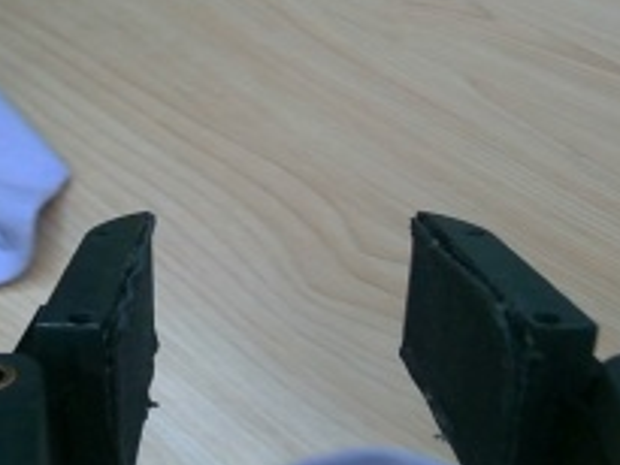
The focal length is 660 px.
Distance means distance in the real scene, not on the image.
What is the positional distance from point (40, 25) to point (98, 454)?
11.91 inches

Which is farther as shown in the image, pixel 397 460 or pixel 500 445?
pixel 397 460

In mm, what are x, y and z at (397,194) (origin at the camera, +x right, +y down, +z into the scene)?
(33, -15, 261)

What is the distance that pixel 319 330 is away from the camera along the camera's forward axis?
8.73 inches

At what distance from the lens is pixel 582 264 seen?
24.5cm

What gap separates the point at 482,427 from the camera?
0.082m

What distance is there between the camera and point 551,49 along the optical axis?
32.2cm

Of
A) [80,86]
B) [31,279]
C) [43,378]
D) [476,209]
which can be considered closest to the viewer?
[43,378]

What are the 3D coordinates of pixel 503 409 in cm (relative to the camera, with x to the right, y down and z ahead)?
(2.1, 2.0, 7.6)

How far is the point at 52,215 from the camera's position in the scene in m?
0.245

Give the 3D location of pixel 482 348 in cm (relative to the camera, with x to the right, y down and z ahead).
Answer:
(2.0, 1.4, 8.1)

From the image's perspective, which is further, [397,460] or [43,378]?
[397,460]

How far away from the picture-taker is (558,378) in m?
0.074

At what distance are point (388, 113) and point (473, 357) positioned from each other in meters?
0.217

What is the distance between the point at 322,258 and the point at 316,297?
17 millimetres

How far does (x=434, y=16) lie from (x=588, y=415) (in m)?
0.292

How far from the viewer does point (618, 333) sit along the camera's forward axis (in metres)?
0.228

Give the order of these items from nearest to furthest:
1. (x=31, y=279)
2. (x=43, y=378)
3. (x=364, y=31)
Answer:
1. (x=43, y=378)
2. (x=31, y=279)
3. (x=364, y=31)

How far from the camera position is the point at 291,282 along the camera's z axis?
233 millimetres

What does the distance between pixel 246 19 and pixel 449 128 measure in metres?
0.119

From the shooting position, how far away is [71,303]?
2.90 inches

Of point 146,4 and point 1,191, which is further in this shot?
point 146,4

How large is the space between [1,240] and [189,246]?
6.9 cm
